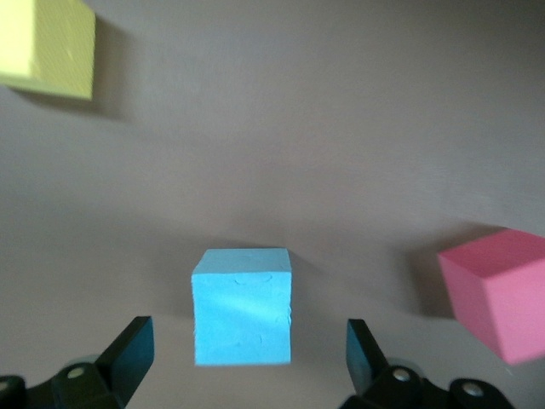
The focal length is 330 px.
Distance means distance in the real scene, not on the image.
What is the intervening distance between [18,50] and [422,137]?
0.260m

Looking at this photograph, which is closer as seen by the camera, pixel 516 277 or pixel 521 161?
pixel 516 277

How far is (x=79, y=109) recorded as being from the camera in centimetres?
24.0

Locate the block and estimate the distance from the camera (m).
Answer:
[243,307], 0.199 m

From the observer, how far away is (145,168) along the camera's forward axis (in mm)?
246

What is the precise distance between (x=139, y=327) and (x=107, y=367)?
25 millimetres

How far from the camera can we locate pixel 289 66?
0.778ft

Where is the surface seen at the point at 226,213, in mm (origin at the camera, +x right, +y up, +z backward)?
(-36, -6, -250)

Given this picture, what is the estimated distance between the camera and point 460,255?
0.783ft

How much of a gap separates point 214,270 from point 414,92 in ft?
0.620

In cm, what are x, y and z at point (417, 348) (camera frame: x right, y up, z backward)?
(11.6, -11.6, -26.4)

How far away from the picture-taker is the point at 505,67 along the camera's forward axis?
9.34 inches

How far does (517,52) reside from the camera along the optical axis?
0.236 m

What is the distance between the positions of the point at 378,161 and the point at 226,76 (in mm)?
128

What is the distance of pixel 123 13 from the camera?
0.232 metres

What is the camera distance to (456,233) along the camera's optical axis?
25.2cm

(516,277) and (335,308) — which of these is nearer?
(516,277)

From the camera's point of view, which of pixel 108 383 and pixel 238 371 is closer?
pixel 108 383
